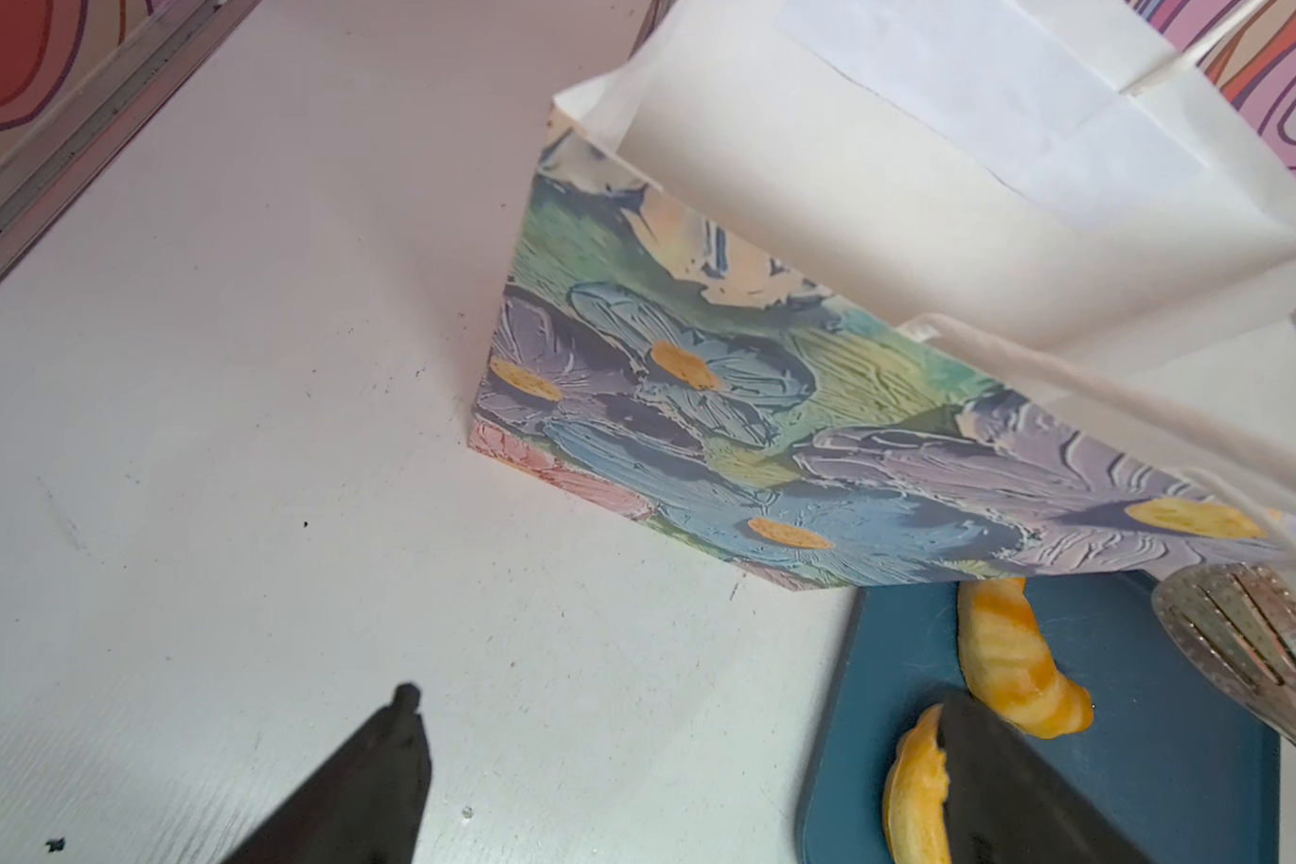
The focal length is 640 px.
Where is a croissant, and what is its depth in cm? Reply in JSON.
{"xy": [1017, 681], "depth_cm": 37.8}
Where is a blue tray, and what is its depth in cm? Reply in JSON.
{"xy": [1175, 764], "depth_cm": 44.5}
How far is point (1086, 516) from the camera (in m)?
0.16
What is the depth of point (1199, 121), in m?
0.17
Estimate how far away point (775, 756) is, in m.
0.35
